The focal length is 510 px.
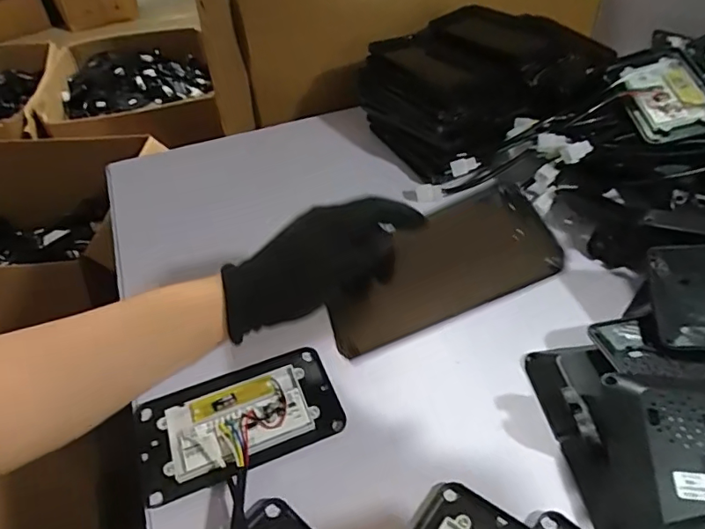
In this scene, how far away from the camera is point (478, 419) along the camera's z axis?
0.41 metres

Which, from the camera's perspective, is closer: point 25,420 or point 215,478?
point 25,420

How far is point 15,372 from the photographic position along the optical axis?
1.114 ft

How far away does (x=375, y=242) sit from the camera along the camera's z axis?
38.8cm

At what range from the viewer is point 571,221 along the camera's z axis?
0.59 m

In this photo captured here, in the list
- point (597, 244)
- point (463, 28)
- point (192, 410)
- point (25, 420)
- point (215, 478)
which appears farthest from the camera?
point (463, 28)

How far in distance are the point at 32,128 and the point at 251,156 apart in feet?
3.17

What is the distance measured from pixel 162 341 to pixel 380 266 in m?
0.16

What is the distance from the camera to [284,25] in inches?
36.04

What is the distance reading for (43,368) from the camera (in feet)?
1.12

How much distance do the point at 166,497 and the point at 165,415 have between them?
0.07 meters

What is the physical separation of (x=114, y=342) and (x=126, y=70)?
1.72 metres

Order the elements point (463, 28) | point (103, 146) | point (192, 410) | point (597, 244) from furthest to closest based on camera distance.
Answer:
point (103, 146), point (463, 28), point (597, 244), point (192, 410)

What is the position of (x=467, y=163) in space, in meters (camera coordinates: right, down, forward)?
(0.136, -0.120, 0.599)

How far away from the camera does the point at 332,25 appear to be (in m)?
0.94

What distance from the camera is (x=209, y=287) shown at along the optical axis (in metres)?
0.35

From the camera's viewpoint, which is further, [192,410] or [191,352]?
[192,410]

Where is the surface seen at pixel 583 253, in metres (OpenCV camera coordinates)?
(0.241, -0.011, 0.535)

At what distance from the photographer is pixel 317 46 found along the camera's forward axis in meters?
0.98

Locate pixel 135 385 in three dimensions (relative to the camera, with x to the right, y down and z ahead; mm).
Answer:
(-152, 84, 362)

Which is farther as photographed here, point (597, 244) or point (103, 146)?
point (103, 146)

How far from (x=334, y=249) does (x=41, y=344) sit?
0.682 ft

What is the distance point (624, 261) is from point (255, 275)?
378 millimetres
